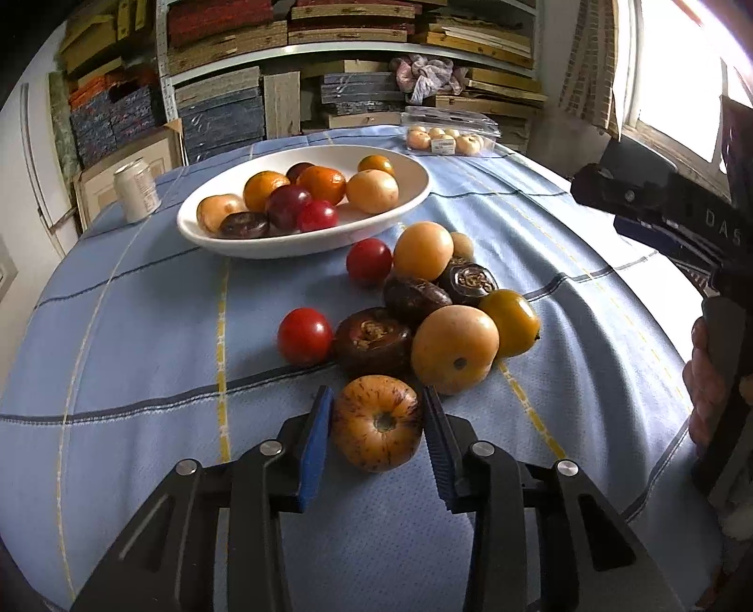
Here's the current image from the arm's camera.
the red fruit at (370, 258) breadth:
3.0 centimeters
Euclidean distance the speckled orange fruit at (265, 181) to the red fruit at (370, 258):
14.0 centimeters
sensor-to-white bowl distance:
18.3 centimeters
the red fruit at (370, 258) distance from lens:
18.1 centimeters
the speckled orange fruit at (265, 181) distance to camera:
22.8 centimeters
